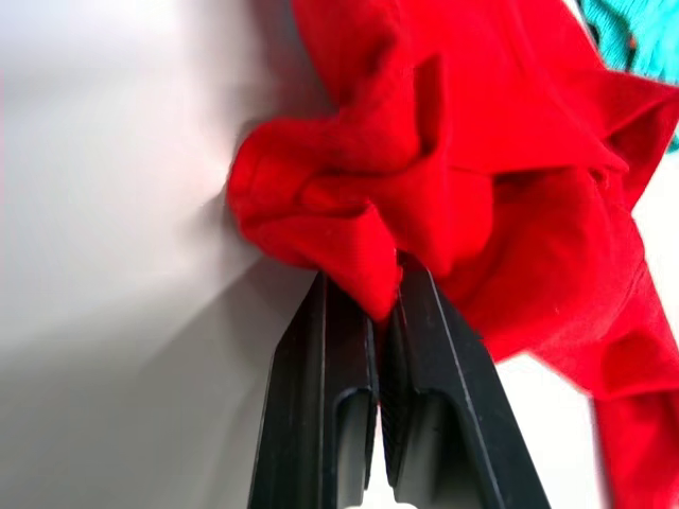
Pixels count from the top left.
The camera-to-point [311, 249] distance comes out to 7 cm.
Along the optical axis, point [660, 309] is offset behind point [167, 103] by 11 cm.
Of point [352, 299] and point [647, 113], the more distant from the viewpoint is point [647, 113].
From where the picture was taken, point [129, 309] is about 8 cm away.
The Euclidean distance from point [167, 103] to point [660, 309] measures 22 cm.
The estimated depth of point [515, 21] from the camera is 16 cm.
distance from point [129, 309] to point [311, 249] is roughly 4 cm
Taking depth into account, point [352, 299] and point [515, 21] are 15 cm apart.
